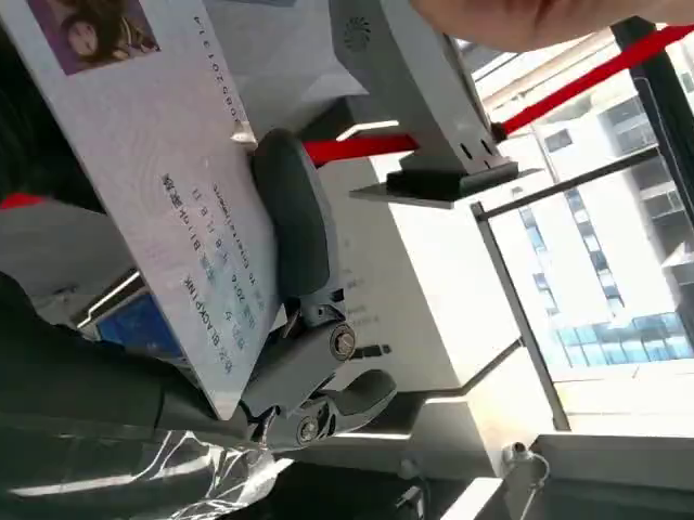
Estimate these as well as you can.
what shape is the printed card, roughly flat rectangle
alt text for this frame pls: A dark gripper holds a printed card in a bright room with a large window.
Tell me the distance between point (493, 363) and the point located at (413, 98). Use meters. 2.8 m.
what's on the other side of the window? A pale building with rows of windows is outside, beyond the glass.
